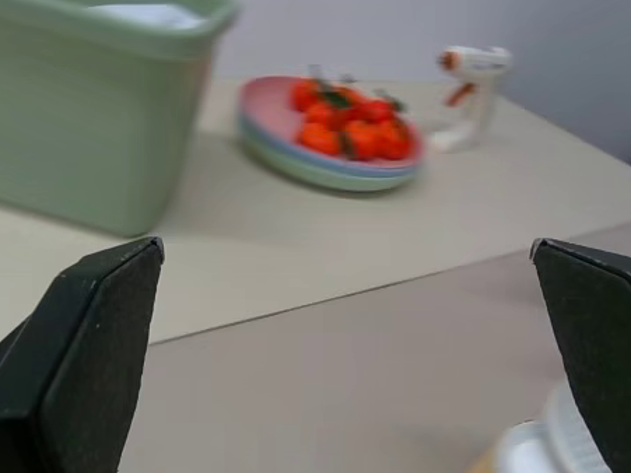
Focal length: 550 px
Q: Give me the depth of pixel (584, 269). Use a full sentence.
A: The distance from the camera to pixel (584, 269) comes out to 3 inches.
Q: Need depth of pixel (398, 332) from the camera. Use a full sentence.
A: Relative to the camera, pixel (398, 332) sits at a depth of 14 inches.
Q: Please compute the straight-line distance between pixel (584, 269) and pixel (231, 342). Use a full sentence.
A: Pixel (584, 269) and pixel (231, 342) are 10 inches apart.
Q: How much more distant than pixel (546, 270) is pixel (312, 147)? Use a full sentence.
A: Pixel (312, 147) is farther from the camera than pixel (546, 270) by 15 inches.
Q: What is the depth value of pixel (354, 172)? Use a full sentence.
A: The range from the camera to pixel (354, 172) is 19 inches.
Q: Estimate the true distance between pixel (72, 454) and pixel (312, 147). Use a full sentence.
A: The distance of pixel (72, 454) from pixel (312, 147) is about 17 inches.
Q: How far back from the lens is pixel (231, 342)? Use a full sentence.
A: The range from the camera to pixel (231, 342) is 12 inches.
